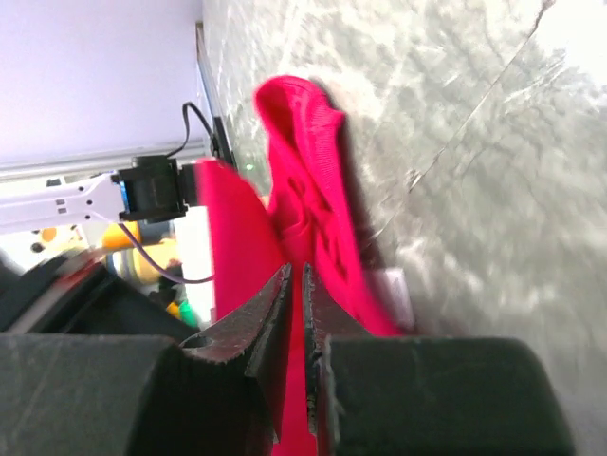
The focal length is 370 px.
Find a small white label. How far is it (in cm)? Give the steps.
Location: (386, 282)
Edges: (383, 269), (396, 323)
Size in the image = √((396 - 383)² + (323 - 269)²) = 56 px
True size ≈ 2.5 cm
Distance = focal length × true size / size in the image = 370 × 2.5 / 56 = 16.5 cm
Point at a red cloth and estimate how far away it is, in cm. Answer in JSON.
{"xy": [304, 227], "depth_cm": 21.8}
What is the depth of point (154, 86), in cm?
72.1
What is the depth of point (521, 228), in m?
0.098
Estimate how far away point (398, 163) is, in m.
0.145
